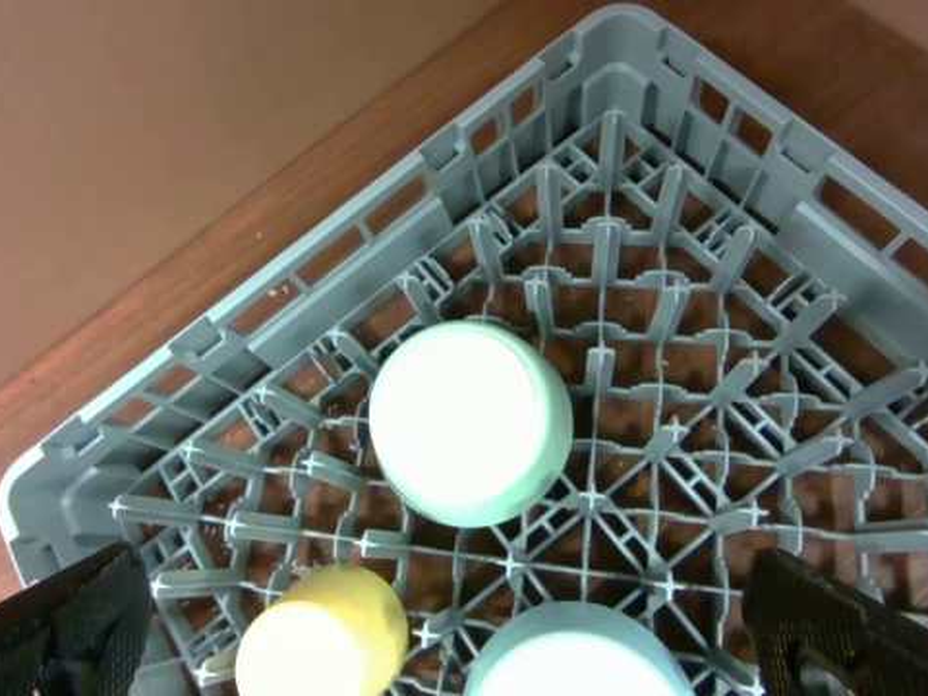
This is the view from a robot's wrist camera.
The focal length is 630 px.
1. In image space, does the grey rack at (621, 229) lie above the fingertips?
yes
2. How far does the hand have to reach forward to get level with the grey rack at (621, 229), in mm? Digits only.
337
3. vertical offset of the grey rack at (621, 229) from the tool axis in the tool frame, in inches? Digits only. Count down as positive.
1.2
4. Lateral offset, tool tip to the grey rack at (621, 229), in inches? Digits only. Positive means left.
-4.4
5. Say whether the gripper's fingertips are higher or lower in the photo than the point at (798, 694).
higher
